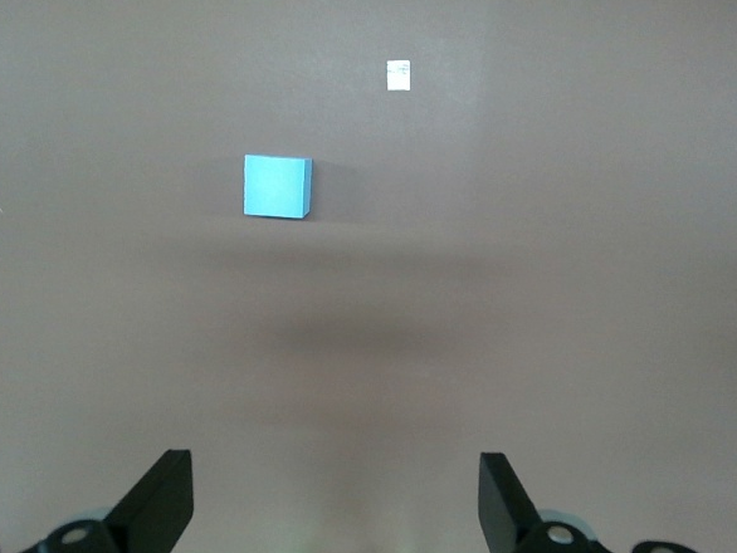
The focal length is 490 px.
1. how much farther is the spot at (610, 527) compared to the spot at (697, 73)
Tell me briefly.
About 0.150 m.
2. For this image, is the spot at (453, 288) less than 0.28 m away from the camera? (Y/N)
N.
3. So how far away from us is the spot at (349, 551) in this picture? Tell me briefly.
Maybe 0.687 m.
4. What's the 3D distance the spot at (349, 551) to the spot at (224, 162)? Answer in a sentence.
The distance is about 0.554 m.
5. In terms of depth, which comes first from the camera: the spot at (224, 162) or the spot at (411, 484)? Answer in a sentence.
It looks like the spot at (224, 162) is nearer.
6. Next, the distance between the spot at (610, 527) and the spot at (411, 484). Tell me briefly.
roughly 0.289 m
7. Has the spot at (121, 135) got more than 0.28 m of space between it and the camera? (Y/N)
Y.
